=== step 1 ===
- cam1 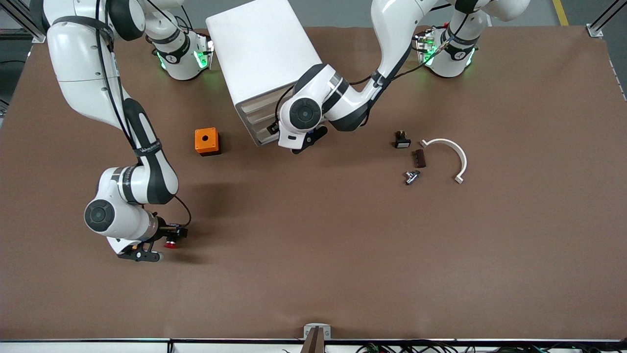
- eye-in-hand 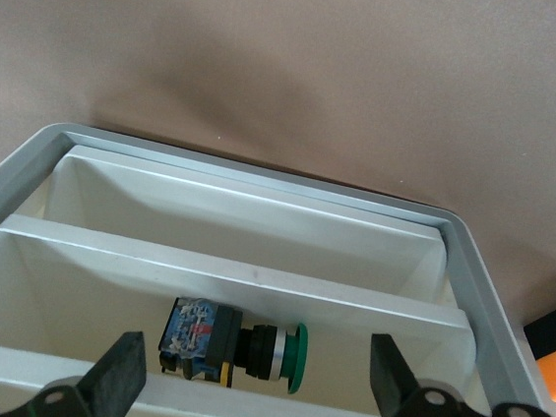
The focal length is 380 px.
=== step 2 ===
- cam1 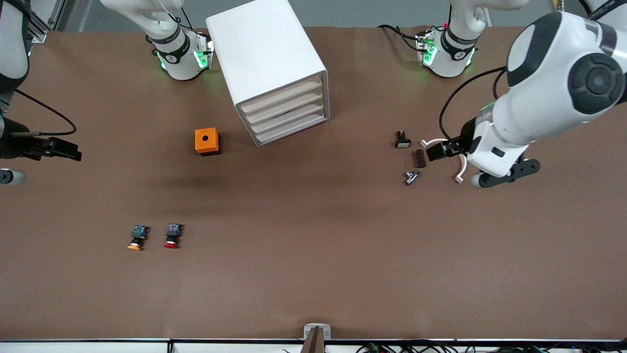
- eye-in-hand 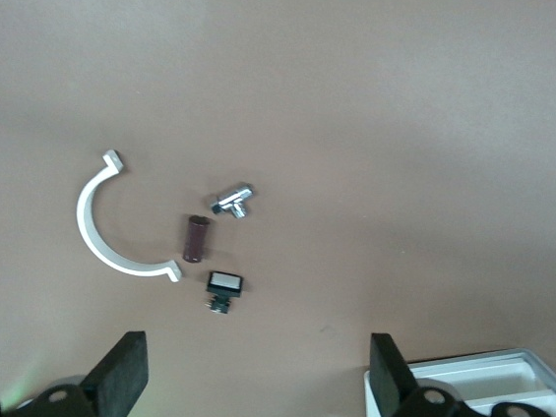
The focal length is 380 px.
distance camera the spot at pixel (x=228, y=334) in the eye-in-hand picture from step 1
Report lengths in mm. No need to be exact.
205 mm.
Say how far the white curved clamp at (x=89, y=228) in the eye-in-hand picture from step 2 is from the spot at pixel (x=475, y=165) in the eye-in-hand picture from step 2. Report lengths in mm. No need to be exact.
541 mm.
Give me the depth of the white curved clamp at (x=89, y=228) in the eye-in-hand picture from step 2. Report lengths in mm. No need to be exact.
523 mm.
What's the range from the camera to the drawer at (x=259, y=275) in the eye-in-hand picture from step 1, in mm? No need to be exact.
200 mm.
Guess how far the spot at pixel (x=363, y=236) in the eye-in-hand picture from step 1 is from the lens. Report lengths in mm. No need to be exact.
260 mm.
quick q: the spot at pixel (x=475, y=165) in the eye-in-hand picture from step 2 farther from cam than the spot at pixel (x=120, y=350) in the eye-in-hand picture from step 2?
Yep.
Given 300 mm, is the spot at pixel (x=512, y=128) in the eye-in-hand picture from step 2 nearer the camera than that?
Nope.
